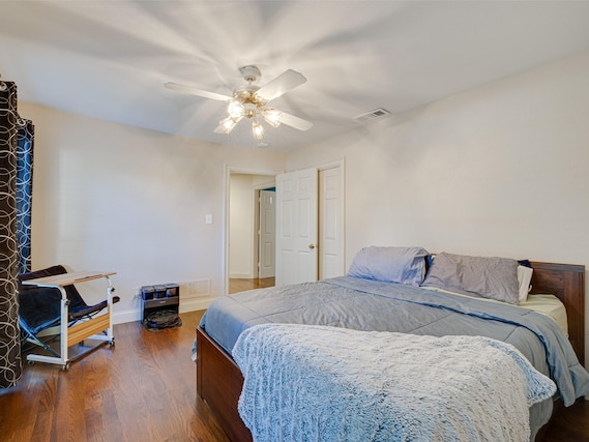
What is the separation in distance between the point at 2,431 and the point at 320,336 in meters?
1.94

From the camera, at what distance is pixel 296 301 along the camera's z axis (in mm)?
1872

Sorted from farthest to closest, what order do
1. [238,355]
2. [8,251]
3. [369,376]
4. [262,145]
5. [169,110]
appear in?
[262,145] → [169,110] → [8,251] → [238,355] → [369,376]

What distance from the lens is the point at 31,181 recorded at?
2609 millimetres

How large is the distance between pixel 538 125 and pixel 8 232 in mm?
3932

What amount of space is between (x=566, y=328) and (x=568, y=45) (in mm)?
1938

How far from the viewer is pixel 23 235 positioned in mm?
2567

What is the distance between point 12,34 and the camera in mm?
1735

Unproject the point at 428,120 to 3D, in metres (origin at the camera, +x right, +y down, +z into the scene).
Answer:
(1.33, -1.01, 2.89)

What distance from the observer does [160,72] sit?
220cm

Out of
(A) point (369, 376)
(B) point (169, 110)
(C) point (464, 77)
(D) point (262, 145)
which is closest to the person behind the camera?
(A) point (369, 376)

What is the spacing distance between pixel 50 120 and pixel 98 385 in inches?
106

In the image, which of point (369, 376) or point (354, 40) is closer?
point (369, 376)

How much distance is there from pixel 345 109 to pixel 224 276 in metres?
2.75

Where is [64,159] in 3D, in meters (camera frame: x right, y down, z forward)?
(-2.52, -0.67, 2.96)

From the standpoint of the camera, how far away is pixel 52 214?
2.88m

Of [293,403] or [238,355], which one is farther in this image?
[238,355]

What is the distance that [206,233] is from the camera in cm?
397

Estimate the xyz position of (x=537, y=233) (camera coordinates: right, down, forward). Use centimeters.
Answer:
(185, 9, 225)

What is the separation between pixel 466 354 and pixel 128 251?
3502mm

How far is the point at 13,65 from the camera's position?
2.07 meters

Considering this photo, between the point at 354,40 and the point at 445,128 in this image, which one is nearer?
the point at 354,40

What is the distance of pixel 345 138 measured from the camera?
146 inches
